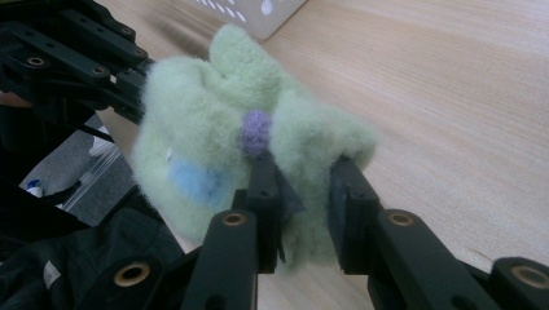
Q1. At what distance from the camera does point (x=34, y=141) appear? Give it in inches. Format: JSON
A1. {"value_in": 8}

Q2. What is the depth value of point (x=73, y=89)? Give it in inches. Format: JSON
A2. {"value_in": 5}

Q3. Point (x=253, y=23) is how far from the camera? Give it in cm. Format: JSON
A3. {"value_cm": 20}

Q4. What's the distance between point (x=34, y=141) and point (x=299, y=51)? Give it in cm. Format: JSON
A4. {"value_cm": 20}

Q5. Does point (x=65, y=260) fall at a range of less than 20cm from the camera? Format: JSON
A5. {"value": false}

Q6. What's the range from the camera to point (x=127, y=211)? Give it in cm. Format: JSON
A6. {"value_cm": 31}

